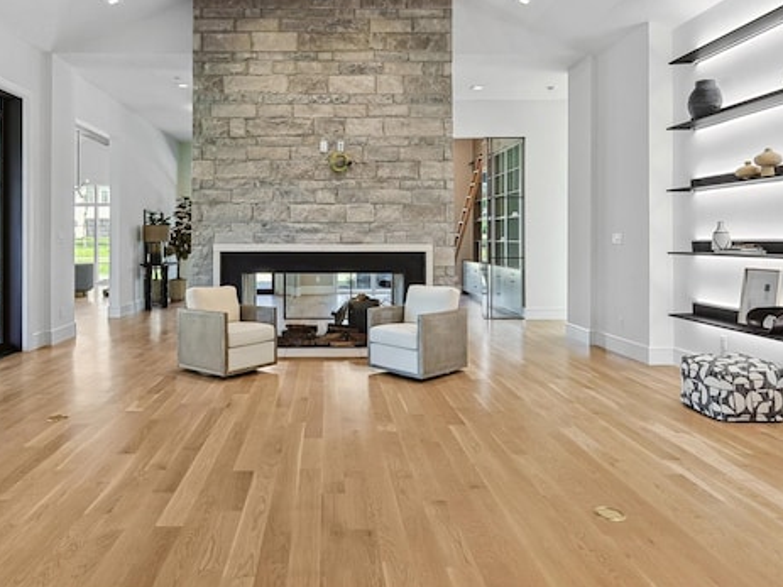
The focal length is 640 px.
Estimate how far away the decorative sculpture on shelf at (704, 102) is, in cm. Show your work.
Opposite edges: (704, 78), (704, 117)
True span ≈ 31.4 cm
Span in pixels = 117 - 78 = 39 px
Distance from the camera = focal length × true span / span in pixels = 640 × 31.4 / 39 = 515.3 cm
